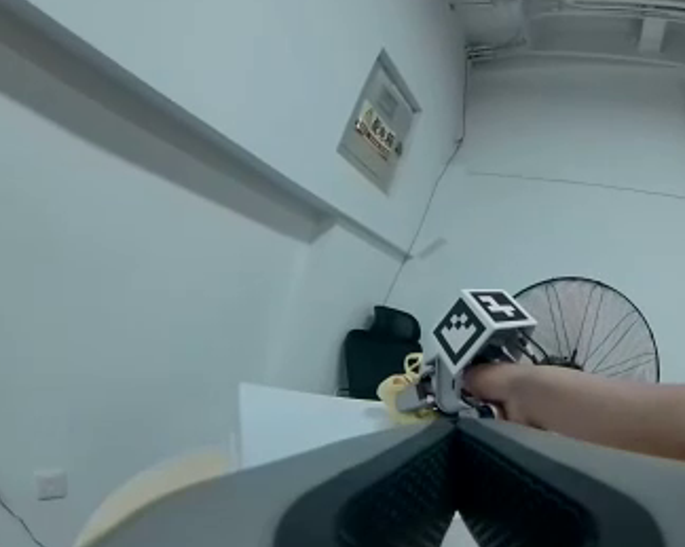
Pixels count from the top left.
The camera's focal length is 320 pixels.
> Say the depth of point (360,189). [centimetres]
Somewhere near 140.0 centimetres.
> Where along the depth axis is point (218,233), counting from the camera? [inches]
The camera is 44.6 inches from point (218,233).
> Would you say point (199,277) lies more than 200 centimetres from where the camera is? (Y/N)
N
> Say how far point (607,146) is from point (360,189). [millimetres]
My estimate is 1460 millimetres.
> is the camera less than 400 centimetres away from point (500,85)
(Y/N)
Y
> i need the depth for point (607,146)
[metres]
I'd estimate 1.338 metres.
